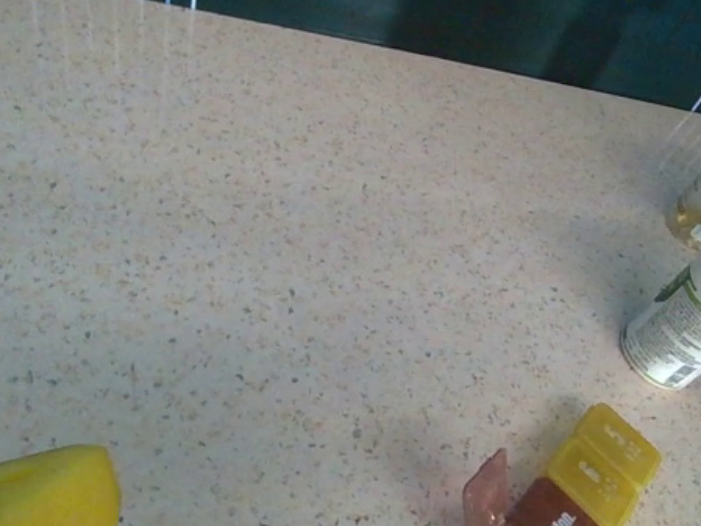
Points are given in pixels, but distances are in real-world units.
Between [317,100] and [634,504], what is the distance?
328mm

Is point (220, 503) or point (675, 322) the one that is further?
point (675, 322)

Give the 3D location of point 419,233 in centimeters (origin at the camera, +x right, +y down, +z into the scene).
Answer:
(4.4, -1.9, 38.3)

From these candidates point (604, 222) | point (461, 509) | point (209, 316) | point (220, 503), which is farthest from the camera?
point (604, 222)

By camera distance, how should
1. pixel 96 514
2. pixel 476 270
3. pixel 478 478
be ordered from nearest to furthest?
pixel 96 514 → pixel 478 478 → pixel 476 270

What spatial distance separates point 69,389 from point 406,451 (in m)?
0.150

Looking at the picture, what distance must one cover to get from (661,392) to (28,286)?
1.133ft

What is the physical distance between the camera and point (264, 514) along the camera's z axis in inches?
9.96

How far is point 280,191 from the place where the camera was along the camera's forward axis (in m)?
0.376

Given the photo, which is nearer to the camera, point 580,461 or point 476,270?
point 580,461

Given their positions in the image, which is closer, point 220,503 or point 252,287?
point 220,503

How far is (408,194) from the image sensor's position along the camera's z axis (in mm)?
404

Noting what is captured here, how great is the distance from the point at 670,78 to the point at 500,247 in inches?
13.16

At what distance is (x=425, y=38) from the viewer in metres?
0.517

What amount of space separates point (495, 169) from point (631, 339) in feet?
0.534

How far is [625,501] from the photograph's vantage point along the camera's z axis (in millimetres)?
267

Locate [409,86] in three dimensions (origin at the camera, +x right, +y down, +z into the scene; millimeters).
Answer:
(49, -143, 491)

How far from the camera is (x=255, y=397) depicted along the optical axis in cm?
28.5

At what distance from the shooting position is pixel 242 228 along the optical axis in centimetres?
34.9

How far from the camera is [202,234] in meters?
0.338

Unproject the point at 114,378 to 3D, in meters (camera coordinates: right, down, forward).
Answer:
(-0.102, 0.050, 0.275)

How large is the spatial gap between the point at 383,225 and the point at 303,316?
0.089 metres

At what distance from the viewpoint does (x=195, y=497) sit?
0.251 meters
